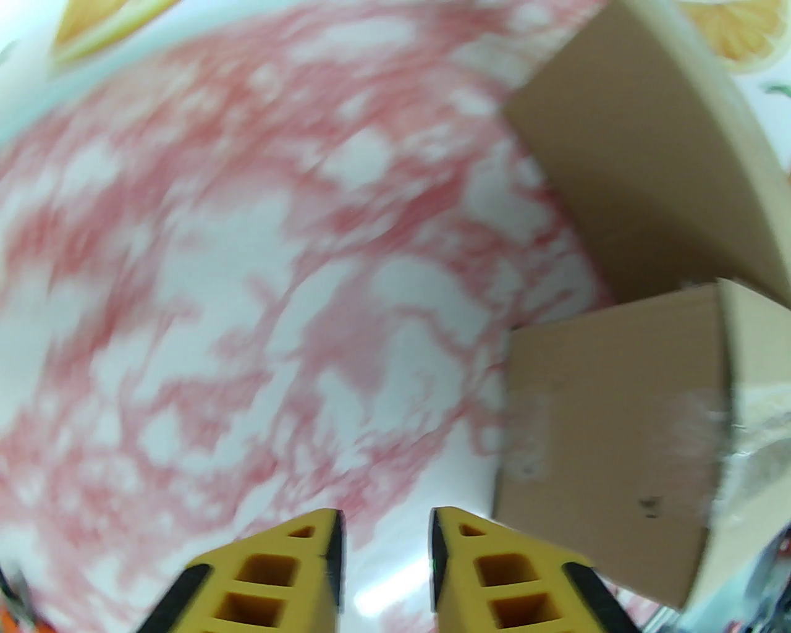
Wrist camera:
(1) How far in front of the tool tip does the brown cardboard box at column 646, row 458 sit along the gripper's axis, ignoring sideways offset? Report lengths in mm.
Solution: Roughly 32 millimetres.
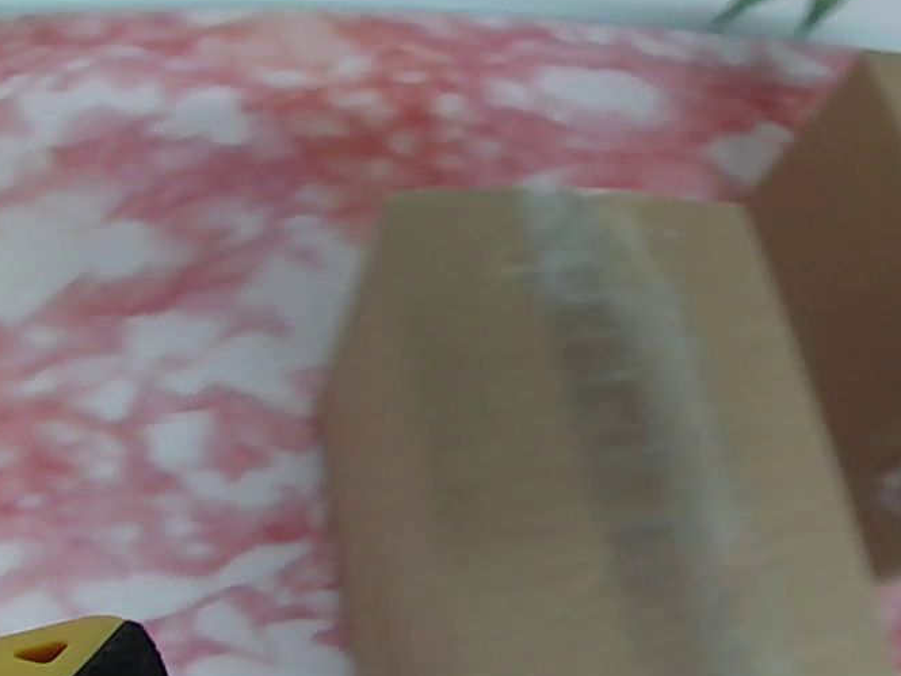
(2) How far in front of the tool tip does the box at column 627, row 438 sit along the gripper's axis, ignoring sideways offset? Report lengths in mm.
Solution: Roughly 137 millimetres.
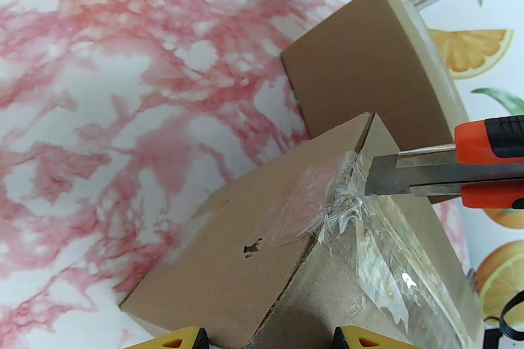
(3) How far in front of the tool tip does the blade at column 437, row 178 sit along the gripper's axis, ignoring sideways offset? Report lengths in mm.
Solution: Roughly 20 millimetres.
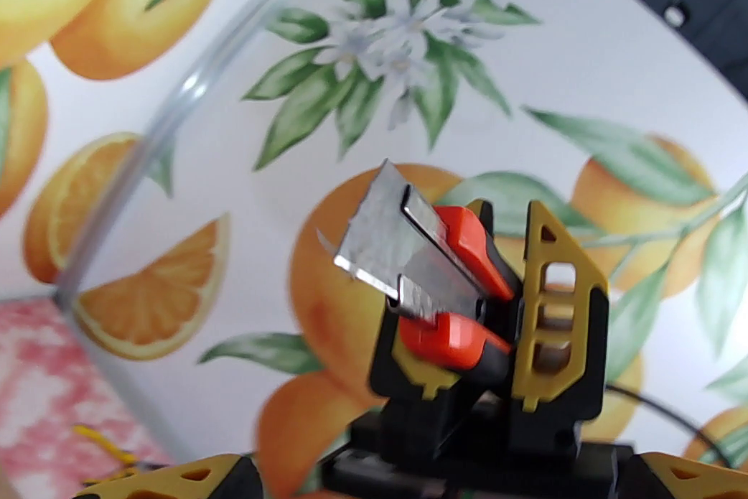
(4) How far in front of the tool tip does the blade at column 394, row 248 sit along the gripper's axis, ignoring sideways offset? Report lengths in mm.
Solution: Roughly 6 millimetres.
